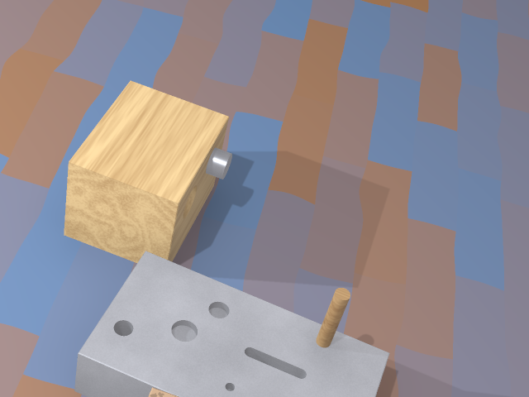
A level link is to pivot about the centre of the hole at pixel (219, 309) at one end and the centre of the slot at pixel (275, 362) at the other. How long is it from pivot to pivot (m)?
0.045 m.
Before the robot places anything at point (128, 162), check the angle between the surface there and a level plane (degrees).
0 deg.
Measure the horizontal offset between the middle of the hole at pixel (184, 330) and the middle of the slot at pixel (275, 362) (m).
0.052 m.
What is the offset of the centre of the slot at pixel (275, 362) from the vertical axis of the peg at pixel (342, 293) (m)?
0.033 m.
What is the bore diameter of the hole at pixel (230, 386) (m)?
0.005 m.
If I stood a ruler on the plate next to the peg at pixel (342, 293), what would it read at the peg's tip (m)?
0.042 m.
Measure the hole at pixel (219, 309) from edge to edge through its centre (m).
0.012 m.
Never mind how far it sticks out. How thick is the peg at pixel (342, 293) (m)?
0.008 m.
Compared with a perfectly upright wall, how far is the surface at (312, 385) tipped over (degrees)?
90 deg.
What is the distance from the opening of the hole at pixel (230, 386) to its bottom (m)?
0.006 m.
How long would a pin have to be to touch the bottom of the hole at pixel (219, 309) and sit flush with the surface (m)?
0.005 m.
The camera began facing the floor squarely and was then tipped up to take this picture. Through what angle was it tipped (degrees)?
46 deg.
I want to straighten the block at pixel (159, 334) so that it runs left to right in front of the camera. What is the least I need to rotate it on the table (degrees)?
20 deg.
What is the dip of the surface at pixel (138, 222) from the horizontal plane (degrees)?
90 deg.
